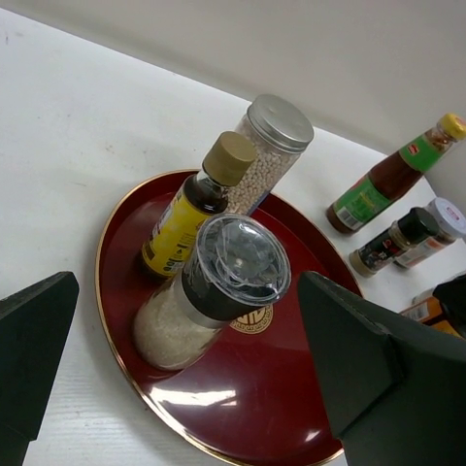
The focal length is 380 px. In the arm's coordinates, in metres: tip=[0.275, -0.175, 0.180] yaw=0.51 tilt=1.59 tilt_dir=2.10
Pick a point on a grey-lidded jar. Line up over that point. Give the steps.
Grey-lidded jar: pixel (236, 274)
Where the gripper would land: (81, 402)
Offset right in the image ≈ 0.045 m
Offset up in the image ≈ 0.037 m
Image right, in the arm's axes = (cos(yaw), sin(yaw)) = (cos(0.51), sin(0.51)) = (0.873, 0.488)
Image up, in the arm's axes = (-sin(yaw), cos(yaw)) = (-0.488, 0.873)
Move = offset right × image right + offset up × image up = 0.045 × (0.873, 0.488) + 0.037 × (-0.488, 0.873) = (0.021, 0.054) m
Target = tip + move = (0.275, -0.175) + (0.021, 0.054) = (0.296, -0.121) m
Distance to move = √(0.021² + 0.054²) = 0.058 m
Lined up to begin with (within 0.02 m)? 0.058 ≥ 0.02, so no
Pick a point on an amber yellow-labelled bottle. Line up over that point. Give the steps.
Amber yellow-labelled bottle: pixel (199, 199)
Where the gripper would land: (81, 402)
Offset right in the image ≈ 0.033 m
Offset up in the image ≈ 0.111 m
Image right, in the arm's axes = (cos(yaw), sin(yaw)) = (cos(0.51), sin(0.51)) = (0.873, 0.488)
Image up, in the arm's axes = (-sin(yaw), cos(yaw)) = (-0.488, 0.873)
Move = offset right × image right + offset up × image up = 0.033 × (0.873, 0.488) + 0.111 × (-0.488, 0.873) = (-0.025, 0.113) m
Target = tip + move = (0.275, -0.175) + (-0.025, 0.113) = (0.250, -0.062) m
Distance to move = √((-0.025)² + 0.113²) = 0.116 m
Lined up to begin with (within 0.02 m)? 0.116 ≥ 0.02, so no
